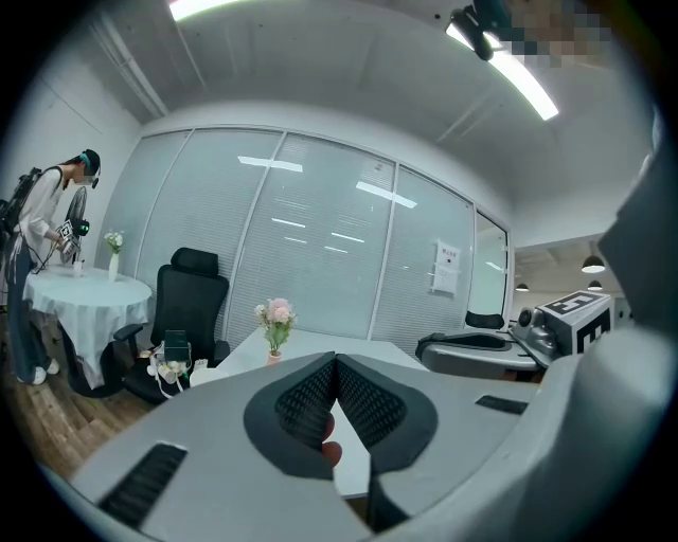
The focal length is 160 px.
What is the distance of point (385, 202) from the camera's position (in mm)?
1312

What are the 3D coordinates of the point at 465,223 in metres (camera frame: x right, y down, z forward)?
(1.438, -0.532, 1.513)

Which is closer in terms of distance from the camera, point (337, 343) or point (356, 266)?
point (337, 343)

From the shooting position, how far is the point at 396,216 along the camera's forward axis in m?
1.330

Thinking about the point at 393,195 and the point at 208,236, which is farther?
the point at 393,195

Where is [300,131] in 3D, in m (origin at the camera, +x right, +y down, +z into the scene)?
(-0.364, -1.291, 1.189)

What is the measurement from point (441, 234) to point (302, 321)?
1514 mm

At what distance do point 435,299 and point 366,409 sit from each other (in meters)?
1.603

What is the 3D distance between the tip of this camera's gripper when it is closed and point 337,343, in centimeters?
101.5

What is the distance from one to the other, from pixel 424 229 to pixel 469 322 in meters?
0.939

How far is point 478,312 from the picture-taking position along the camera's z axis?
1533mm

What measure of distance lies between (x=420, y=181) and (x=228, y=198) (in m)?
1.787

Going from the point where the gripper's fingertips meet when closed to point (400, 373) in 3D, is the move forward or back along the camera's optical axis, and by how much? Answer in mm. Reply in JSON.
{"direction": "back", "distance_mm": 36}

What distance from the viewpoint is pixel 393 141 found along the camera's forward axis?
1.398 meters

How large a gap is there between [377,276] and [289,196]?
37.48 inches

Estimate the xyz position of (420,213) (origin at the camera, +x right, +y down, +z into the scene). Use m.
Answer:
(0.766, -0.545, 1.384)

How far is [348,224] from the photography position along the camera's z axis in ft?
4.065

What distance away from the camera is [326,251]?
3.935 feet

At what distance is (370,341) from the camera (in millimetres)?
1184

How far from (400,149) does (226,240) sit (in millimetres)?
1890

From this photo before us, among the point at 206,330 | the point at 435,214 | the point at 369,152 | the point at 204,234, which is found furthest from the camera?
the point at 435,214

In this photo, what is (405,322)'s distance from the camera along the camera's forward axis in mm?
1300

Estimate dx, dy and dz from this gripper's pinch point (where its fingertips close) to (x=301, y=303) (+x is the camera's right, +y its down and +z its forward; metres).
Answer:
(-0.289, 0.190, 1.037)

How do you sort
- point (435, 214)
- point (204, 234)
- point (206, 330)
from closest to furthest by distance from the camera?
point (206, 330) < point (204, 234) < point (435, 214)

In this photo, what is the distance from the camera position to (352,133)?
4.307 ft

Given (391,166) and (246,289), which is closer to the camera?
(246,289)

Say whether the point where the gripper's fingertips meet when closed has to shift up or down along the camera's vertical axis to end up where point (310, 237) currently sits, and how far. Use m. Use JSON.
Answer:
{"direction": "up", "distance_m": 0.301}
